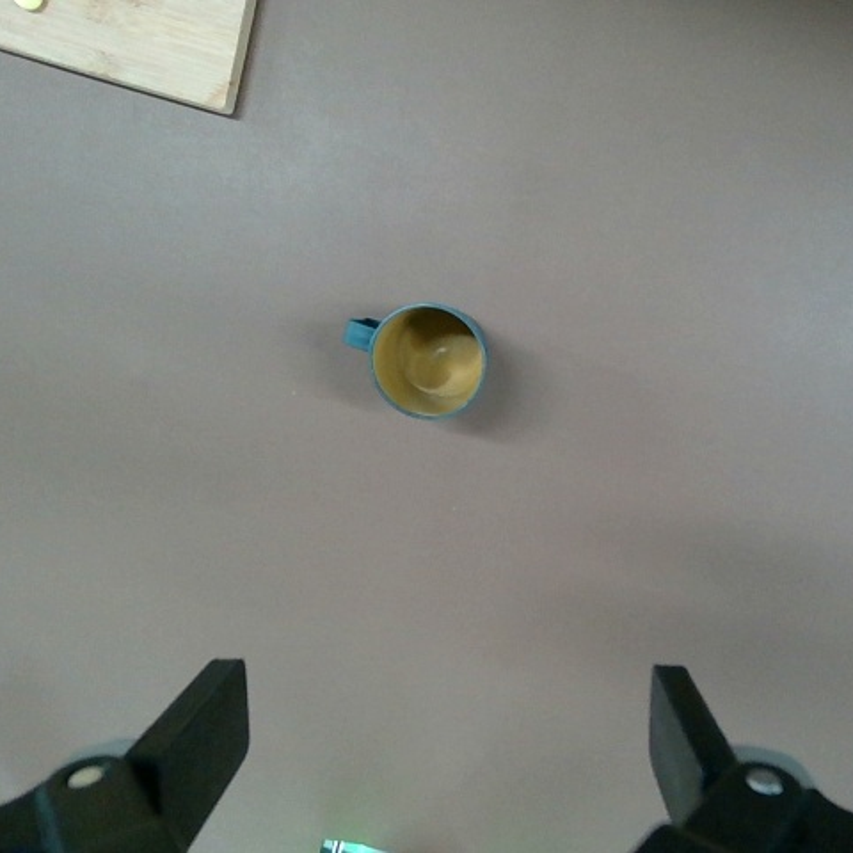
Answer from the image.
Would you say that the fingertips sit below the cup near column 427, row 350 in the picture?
yes
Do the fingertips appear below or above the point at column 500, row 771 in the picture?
above
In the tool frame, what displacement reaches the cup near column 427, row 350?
left: 46 mm, up: 77 mm, forward: 420 mm
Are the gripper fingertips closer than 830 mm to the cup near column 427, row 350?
yes
